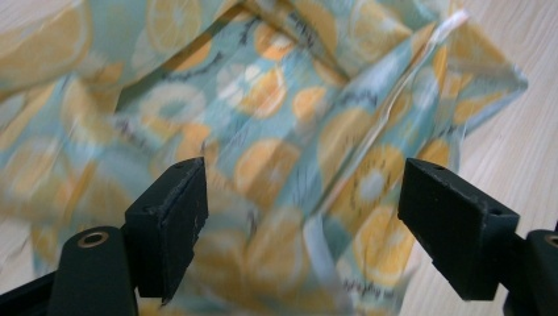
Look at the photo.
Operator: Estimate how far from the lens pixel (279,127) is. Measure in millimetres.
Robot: It's about 201mm away.
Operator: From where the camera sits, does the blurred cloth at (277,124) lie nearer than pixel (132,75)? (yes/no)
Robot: no
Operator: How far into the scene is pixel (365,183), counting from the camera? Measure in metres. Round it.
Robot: Roughly 0.13m from the viewpoint.
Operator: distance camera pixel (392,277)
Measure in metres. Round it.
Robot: Approximately 0.16m.
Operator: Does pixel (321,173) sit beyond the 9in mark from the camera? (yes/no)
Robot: no
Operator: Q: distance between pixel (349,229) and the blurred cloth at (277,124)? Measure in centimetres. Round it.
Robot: The distance is about 10cm.
